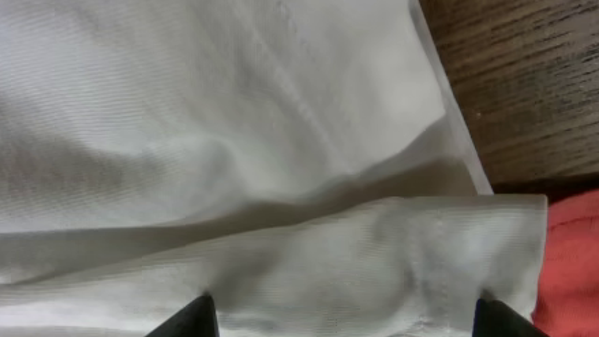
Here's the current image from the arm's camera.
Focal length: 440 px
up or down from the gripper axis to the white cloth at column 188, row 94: Up.
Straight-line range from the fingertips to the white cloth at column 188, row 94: 2 inches.
